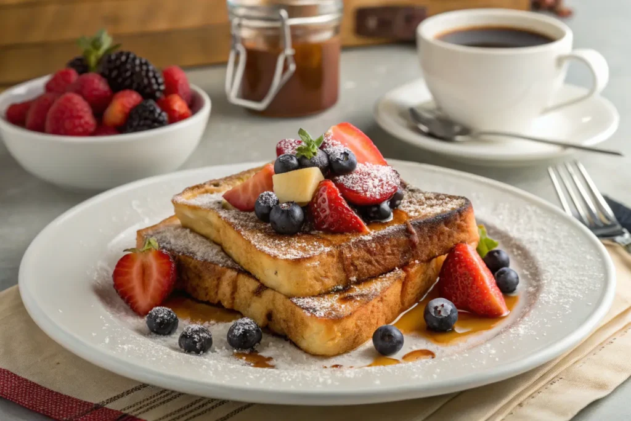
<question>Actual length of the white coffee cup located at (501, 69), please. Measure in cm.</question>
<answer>11.0 cm.</answer>
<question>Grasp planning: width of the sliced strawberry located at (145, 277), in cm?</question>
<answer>3.1 cm.</answer>
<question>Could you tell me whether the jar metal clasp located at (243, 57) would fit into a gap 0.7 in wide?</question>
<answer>No.</answer>
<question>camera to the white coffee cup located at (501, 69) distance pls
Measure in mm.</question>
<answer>624 mm.</answer>
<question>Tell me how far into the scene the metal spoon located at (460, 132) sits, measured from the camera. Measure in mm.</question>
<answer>647 mm.</answer>
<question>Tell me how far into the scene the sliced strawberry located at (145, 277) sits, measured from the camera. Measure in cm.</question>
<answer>47.3 cm.</answer>
